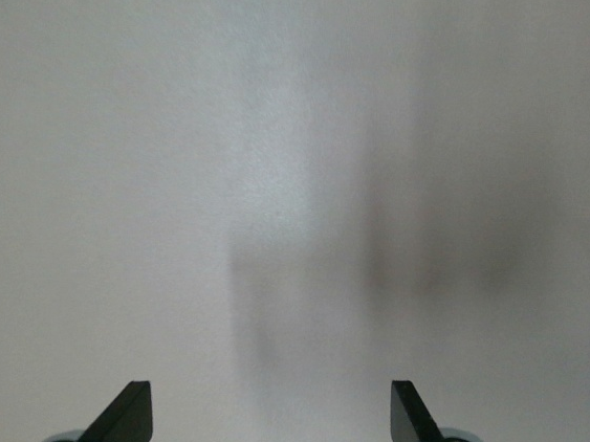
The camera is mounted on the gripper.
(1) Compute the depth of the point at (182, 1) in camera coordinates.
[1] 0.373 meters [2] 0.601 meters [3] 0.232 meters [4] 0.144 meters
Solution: [3]
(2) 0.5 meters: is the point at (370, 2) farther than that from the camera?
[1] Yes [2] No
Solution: [2]
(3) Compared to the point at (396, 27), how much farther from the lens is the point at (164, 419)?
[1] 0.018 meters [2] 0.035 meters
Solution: [2]
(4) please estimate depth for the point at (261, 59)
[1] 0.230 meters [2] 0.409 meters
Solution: [1]
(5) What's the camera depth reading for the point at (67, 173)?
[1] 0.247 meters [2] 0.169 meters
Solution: [1]
